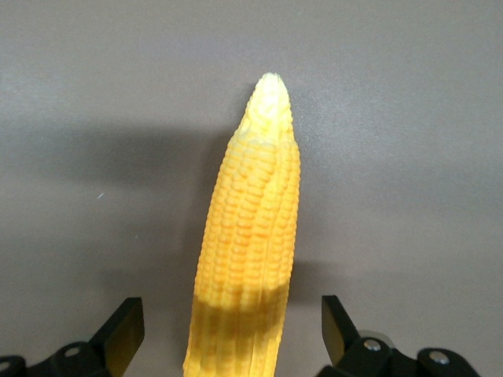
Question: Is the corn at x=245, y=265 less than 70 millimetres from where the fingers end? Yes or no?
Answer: yes

